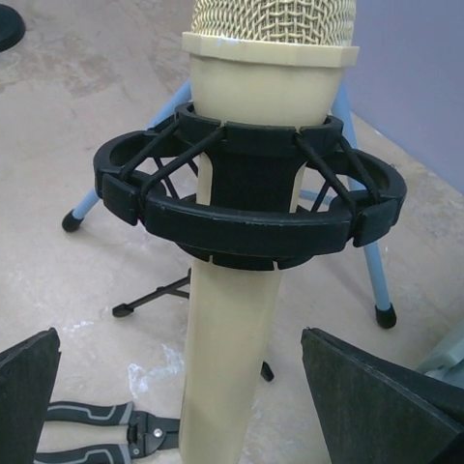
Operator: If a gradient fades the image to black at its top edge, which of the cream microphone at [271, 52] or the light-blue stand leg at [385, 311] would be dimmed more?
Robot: The cream microphone
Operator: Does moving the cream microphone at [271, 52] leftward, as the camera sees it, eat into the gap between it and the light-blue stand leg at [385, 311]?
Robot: No
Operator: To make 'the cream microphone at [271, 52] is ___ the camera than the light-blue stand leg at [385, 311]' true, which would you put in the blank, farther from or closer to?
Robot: Closer to
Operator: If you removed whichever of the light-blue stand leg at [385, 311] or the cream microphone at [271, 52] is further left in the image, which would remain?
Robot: The light-blue stand leg
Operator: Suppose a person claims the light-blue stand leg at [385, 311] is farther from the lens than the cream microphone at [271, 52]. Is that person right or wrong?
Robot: Right
